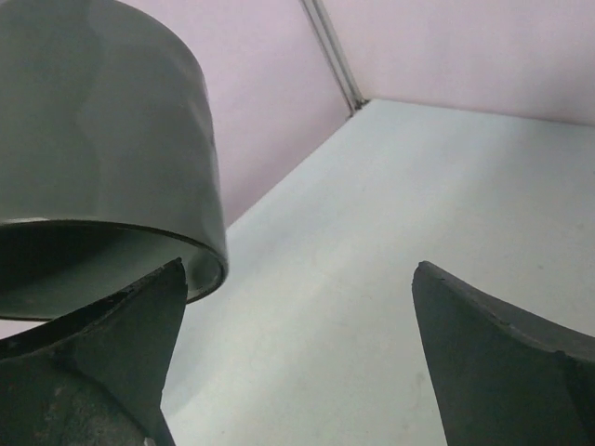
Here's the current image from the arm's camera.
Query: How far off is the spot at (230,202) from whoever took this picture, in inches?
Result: 35.0
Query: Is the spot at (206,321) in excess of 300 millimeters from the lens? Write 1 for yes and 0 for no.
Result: 1
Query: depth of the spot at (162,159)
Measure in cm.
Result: 11.2
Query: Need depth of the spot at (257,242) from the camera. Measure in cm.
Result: 73.0
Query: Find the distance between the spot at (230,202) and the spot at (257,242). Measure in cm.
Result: 19.5
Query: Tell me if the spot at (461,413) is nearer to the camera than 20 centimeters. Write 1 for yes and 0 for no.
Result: 1
